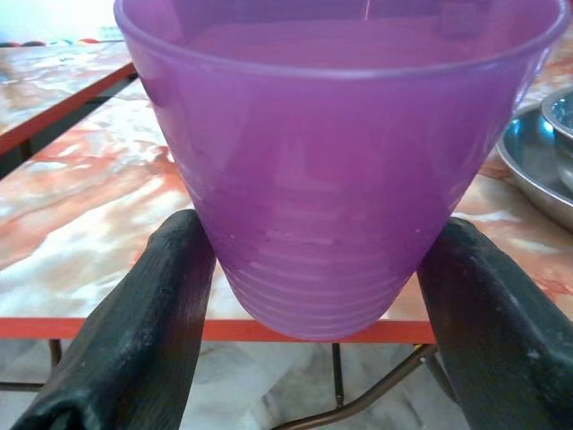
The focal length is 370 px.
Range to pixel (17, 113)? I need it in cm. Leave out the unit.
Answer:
48.2
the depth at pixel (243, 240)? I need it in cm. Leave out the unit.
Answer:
6.9
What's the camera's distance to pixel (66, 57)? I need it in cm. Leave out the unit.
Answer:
78.7
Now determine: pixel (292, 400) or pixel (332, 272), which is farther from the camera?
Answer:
pixel (292, 400)
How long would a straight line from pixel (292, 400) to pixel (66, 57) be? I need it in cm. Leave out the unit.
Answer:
91.0
